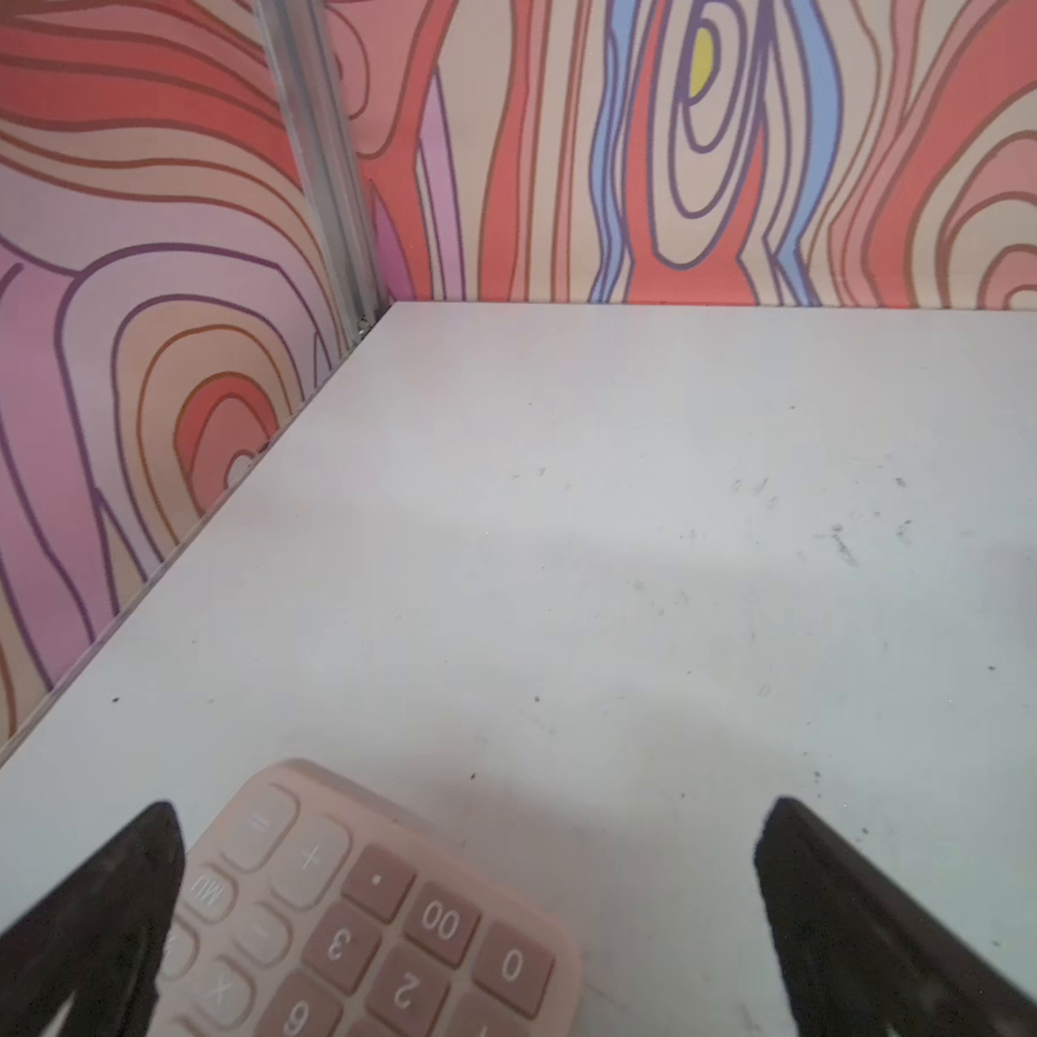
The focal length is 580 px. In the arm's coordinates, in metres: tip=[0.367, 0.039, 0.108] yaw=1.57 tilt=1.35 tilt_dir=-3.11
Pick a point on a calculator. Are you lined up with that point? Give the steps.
Calculator: at (337, 926)
Spot straight below the gripper: (500, 997)
Offset right in the picture ≈ -0.044 m
Offset up in the picture ≈ 0.016 m
Picture right, in the arm's axes = (cos(yaw), sin(yaw)) = (cos(1.57), sin(1.57)) = (0.001, 1.000)
Picture up, in the arm's axes = (-sin(yaw), cos(yaw)) = (-1.000, 0.001)
Move = offset right × picture right + offset up × picture up = -0.044 × (0.001, 1.000) + 0.016 × (-1.000, 0.001) = (-0.016, -0.044) m
New position = tip + move = (0.367, 0.039) + (-0.016, -0.044) = (0.351, -0.005) m
Distance to move = √((-0.016)² + (-0.044)²) = 0.047 m
Lined up (within 0.02 m)? 0.047 ≥ 0.02, so no
